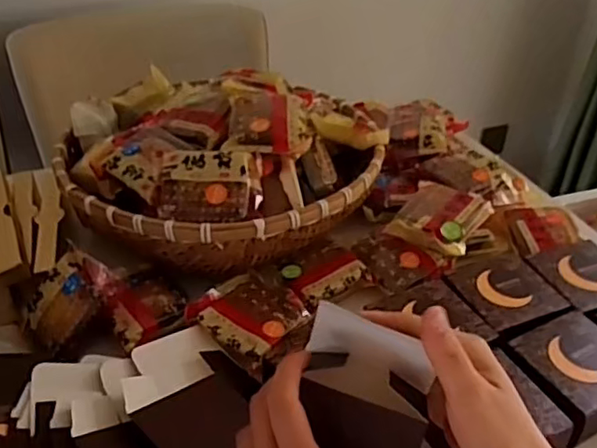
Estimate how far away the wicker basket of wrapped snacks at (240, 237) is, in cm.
67.3
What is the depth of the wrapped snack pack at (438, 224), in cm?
65.4
